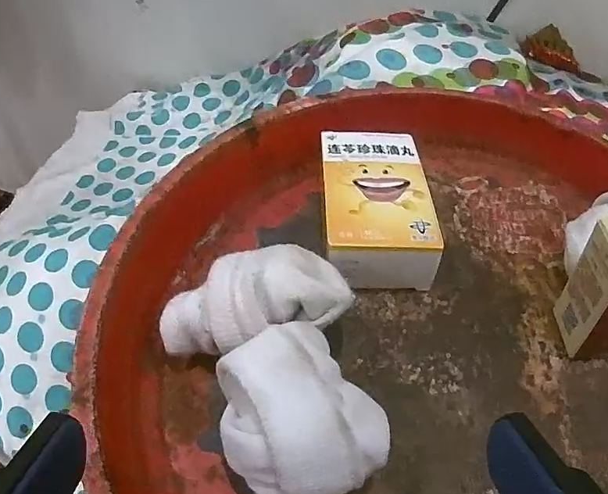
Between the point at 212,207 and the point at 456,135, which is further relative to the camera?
the point at 456,135

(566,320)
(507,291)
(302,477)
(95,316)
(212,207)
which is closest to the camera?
(302,477)

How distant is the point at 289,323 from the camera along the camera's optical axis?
0.516 feet

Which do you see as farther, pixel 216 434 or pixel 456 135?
pixel 456 135

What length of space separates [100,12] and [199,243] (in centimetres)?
55.8

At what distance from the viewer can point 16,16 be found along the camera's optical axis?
658 mm

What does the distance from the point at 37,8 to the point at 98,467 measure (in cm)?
78.4

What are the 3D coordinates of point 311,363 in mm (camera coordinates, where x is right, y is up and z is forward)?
(2, -35, 142)

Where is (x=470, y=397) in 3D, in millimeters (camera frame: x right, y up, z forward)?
(69, -61, 183)

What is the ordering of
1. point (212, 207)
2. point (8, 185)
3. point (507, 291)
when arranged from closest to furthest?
1. point (507, 291)
2. point (212, 207)
3. point (8, 185)

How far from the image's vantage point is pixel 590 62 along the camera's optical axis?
1.362ft

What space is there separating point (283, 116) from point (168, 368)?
0.478 feet

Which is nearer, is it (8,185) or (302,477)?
(302,477)

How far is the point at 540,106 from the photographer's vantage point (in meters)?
0.347

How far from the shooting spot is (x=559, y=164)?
27.5cm

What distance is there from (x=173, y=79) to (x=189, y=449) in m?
0.596

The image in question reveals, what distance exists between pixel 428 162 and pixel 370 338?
0.135 meters

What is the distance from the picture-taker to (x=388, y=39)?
37.3 centimetres

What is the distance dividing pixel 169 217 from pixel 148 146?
1.255ft

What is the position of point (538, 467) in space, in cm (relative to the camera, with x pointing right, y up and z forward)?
(4.7, -4.2, 8.0)

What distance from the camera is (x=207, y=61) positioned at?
1.997 feet

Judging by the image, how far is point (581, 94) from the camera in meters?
0.380

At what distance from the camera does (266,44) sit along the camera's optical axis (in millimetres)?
560
